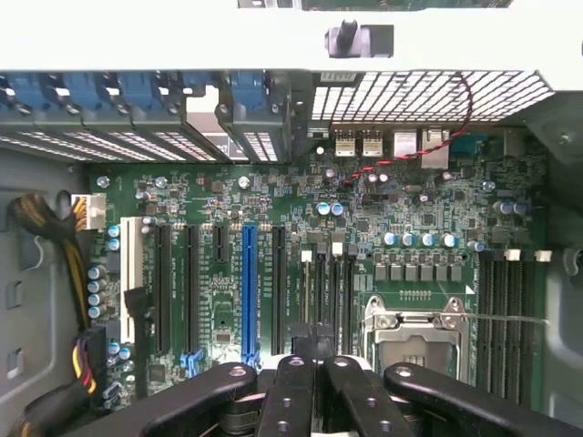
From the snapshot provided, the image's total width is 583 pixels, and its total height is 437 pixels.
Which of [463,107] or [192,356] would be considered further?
[192,356]

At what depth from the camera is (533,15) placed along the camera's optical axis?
9.9 centimetres

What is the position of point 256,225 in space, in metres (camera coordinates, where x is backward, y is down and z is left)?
(-0.251, 0.002, 0.024)

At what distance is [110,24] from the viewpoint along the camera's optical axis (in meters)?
0.100

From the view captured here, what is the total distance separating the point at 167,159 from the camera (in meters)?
0.235

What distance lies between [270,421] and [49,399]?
0.600ft

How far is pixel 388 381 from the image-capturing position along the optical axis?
99 millimetres

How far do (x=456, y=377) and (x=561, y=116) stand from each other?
17.6 centimetres

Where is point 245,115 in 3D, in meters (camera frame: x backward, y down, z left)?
(-0.142, -0.043, 0.018)

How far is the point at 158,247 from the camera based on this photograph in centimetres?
24.3

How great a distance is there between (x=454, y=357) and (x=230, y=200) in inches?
7.50

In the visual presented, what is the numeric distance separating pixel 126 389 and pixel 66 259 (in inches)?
4.00

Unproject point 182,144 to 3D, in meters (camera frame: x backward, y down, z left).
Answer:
(-0.186, -0.041, 0.056)

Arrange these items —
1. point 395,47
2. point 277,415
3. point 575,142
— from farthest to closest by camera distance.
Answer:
point 575,142, point 395,47, point 277,415

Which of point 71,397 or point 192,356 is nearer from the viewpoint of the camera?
point 71,397

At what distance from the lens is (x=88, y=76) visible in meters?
0.128

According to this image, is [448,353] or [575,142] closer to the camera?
[575,142]

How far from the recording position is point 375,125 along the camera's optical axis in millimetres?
217

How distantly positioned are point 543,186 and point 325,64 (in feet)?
0.730

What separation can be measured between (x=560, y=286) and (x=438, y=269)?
0.277 feet

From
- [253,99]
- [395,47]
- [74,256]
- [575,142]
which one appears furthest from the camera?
[74,256]

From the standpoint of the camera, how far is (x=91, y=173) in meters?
0.252

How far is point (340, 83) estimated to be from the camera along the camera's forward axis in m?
0.122
